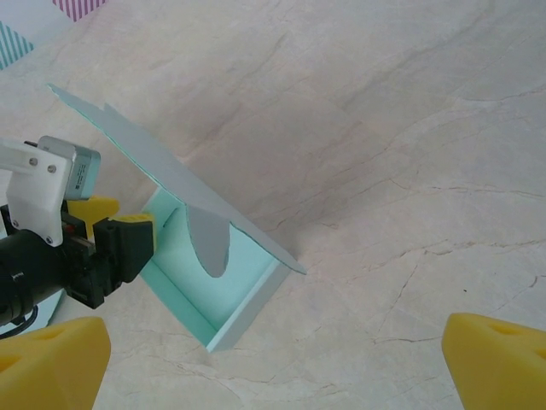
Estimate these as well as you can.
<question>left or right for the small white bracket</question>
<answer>Left, no doubt.</answer>
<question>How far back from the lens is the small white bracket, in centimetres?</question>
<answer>That's 24.3 cm.</answer>
